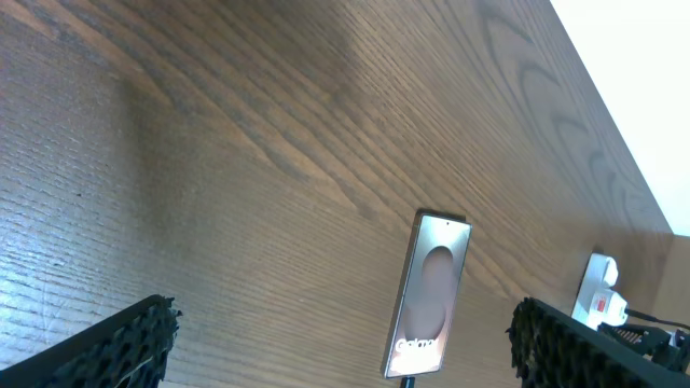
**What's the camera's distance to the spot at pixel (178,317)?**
~227 mm.

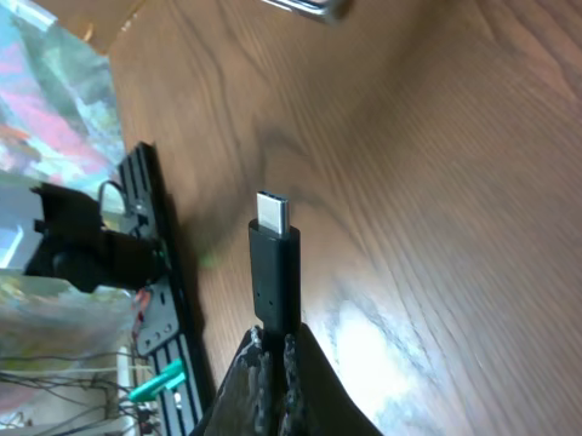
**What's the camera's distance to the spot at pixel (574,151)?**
~272 mm.

